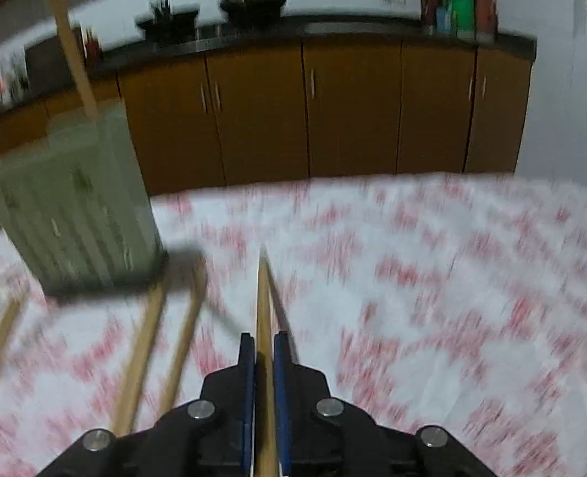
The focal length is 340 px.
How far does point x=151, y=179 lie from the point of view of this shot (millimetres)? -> Around 1440 mm.
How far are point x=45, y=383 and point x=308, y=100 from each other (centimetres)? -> I get 133.6 cm.
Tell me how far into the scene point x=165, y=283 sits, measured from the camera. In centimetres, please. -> It's roughly 27.2 cm from the lens.
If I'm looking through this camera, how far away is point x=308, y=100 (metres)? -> 1.310 m or so.
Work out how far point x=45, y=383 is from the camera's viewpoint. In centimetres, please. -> The depth is 18.5 cm.
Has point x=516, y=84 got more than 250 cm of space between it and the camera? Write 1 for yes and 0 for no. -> 0
